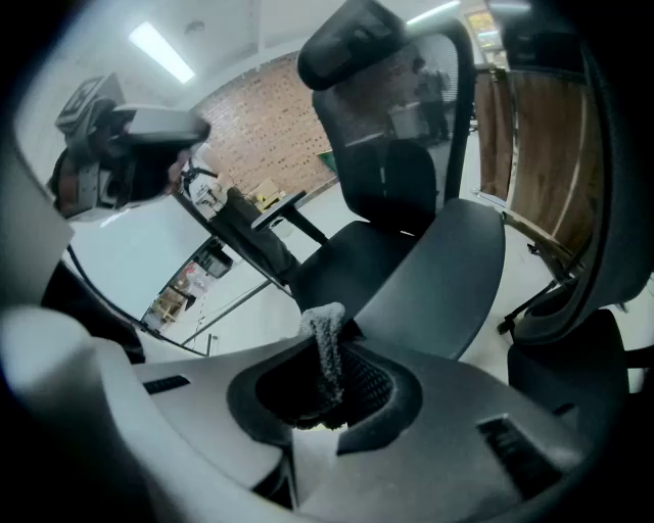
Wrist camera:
Q1. I'd like to know which is nearer the camera: the grey cloth near 328,341 or the spot at 285,267.
A1. The grey cloth near 328,341

Q2. What's the depth to the spot at 252,192? Roughly is fine.
A2. Approx. 7 feet

Q3. 2 feet — is the spot at 395,146 closer than that to the camera? Yes or no?
A3. Yes

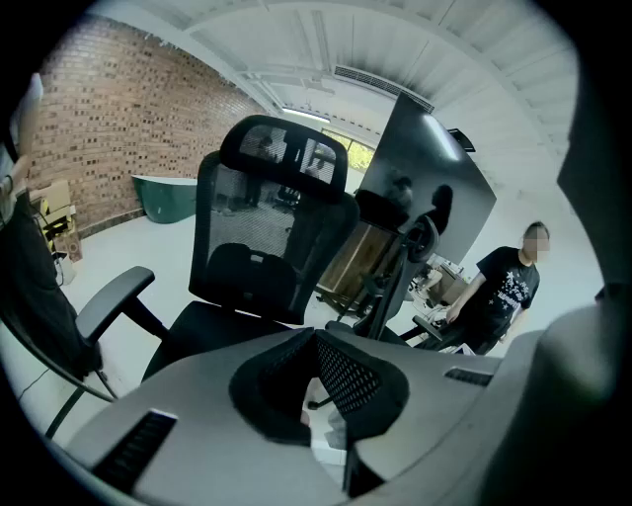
Q4. I'd like to know which is nearer the camera: the spot at 393,232 or the spot at 365,259.
A4. The spot at 393,232

Q5. What's the depth to the spot at 188,205? Roughly is fine.
A5. Approx. 5 feet

Q6. 10 feet — is the spot at 432,311 closer than that to the camera? Yes or no?
A6. Yes

